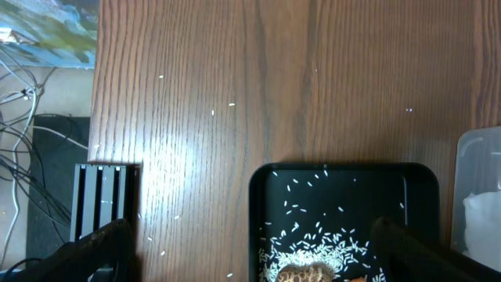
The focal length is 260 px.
Q1. In the direction the gripper is pointing, how far off is the black tray near (x=364, y=188)?
A1. Estimated 16.4 centimeters.

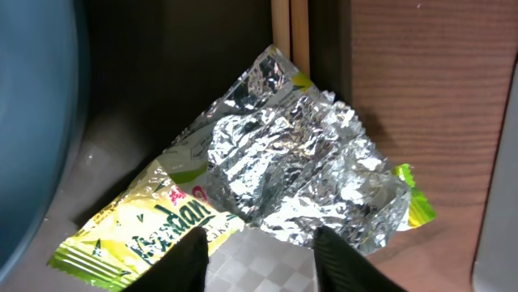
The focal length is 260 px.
Q2. In the direction the gripper is pointing, how far off is the silver foil near (x=301, y=178)?
A2. Estimated 2.2 centimeters.

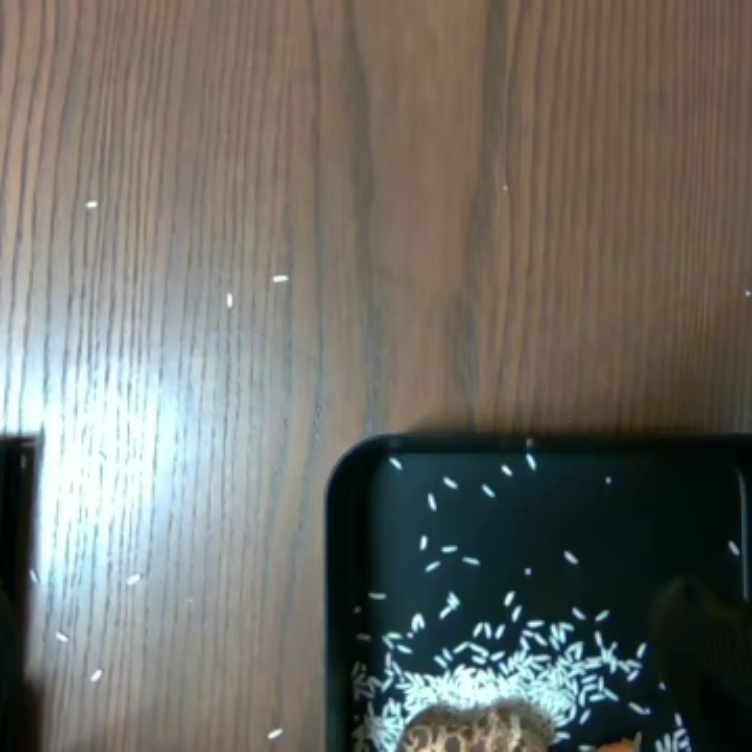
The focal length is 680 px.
Q3. In the direction the gripper is pointing, how far off is the black tray near (x=644, y=502)?
A3. Estimated 16.3 centimeters.

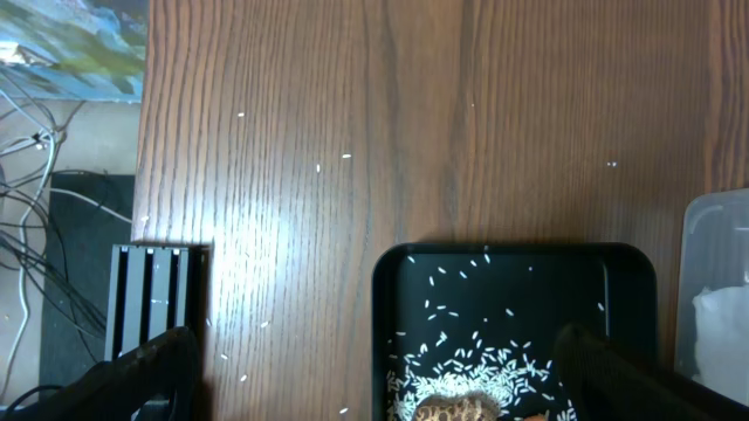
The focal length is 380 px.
Q4. In the direction the gripper is pointing, how far off is the black tray near (x=544, y=281)?
A4. Estimated 16.4 centimeters.

